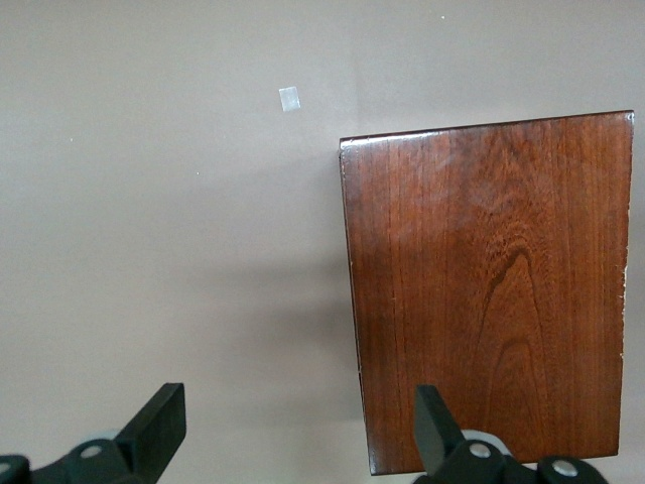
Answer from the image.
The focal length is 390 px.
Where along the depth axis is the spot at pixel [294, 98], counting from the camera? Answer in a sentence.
Looking through the camera, the spot at pixel [294, 98] is about 53.3 cm away.
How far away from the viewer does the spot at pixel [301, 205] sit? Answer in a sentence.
From the viewpoint of this photo, the spot at pixel [301, 205] is 56.1 cm away.
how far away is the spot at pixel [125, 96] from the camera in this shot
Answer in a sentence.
From the viewpoint of this photo, the spot at pixel [125, 96] is 53.5 cm away.
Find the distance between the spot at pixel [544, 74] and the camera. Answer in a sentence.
The camera sees the spot at pixel [544, 74] at a depth of 52.2 cm.
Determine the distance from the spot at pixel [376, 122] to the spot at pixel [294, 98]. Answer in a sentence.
The vector from the spot at pixel [376, 122] to the spot at pixel [294, 98] has a length of 11.7 cm.
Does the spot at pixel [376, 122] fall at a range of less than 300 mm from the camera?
No.
